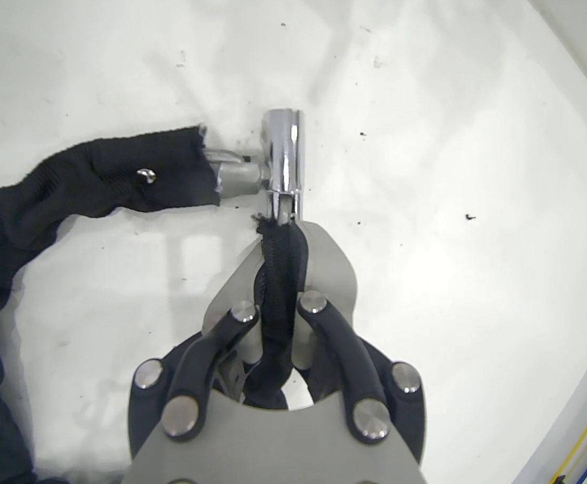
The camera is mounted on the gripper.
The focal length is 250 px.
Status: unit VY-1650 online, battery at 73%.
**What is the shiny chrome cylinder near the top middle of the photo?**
It looks like the lock cylinder of a chain lock.

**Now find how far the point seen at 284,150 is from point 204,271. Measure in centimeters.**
about 6.9 centimeters

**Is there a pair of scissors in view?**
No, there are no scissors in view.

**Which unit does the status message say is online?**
VY-1650

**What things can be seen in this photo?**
A fabric-covered chain lock, robot gripper, white surface

